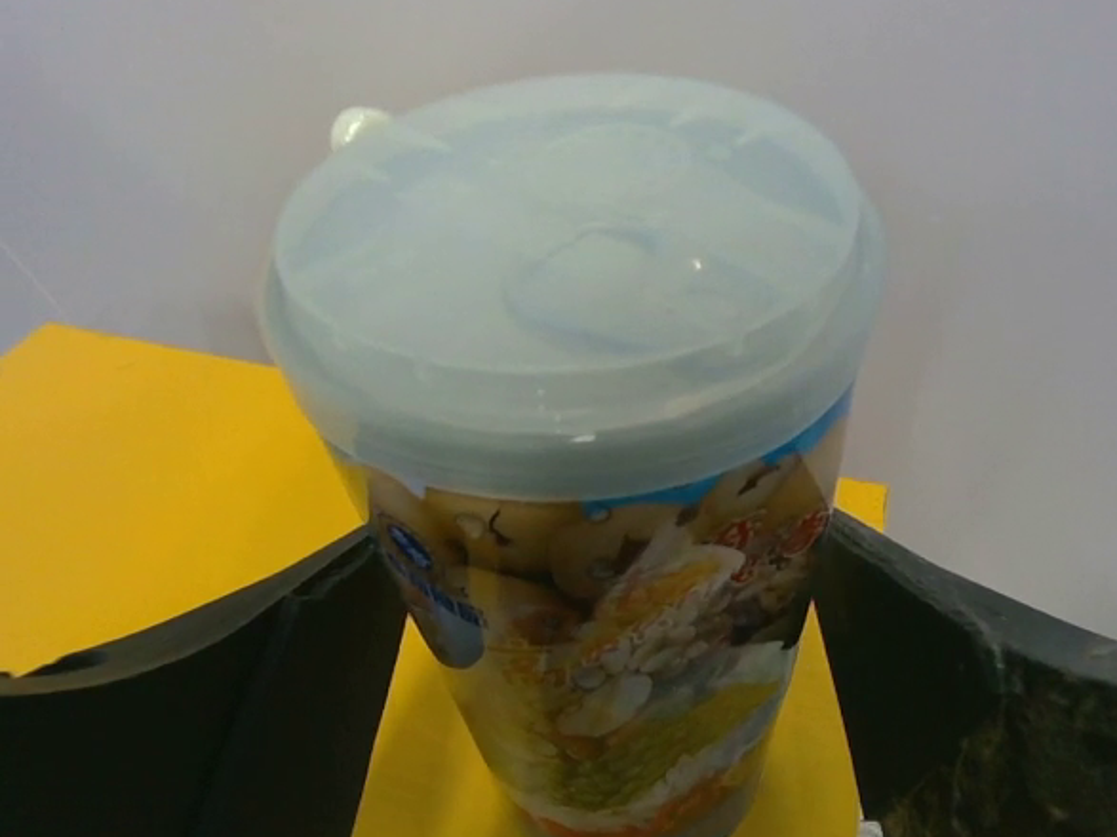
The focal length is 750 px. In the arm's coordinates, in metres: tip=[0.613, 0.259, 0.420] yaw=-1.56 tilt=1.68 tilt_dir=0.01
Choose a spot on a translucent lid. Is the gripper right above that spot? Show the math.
Translucent lid: at (526, 295)
Going straight down, the gripper lands at: (612, 521)
Offset right in the picture ~ -0.004 m
Offset up in the picture ~ -0.032 m (as if seen from straight overhead; perspective puts the point's pixel above the landing spot)
Picture right, in the arm's axes = (cos(yaw), sin(yaw)) = (cos(-1.56), sin(-1.56)) = (0.011, -1.000)
Picture up, in the arm's axes = (-sin(yaw), cos(yaw)) = (1.000, 0.011)
Move = offset right * picture right + offset up * picture up = -0.004 * (0.011, -1.000) + (-0.032) * (1.000, 0.011) = (-0.032, 0.004) m
New position = tip + move = (0.613, 0.259) + (-0.032, 0.004) = (0.581, 0.263) m
Length of the move = sqrt((-0.032)**2 + 0.004**2) = 0.032 m
Lined up (within 0.02 m)? 0.032 >= 0.02, so no
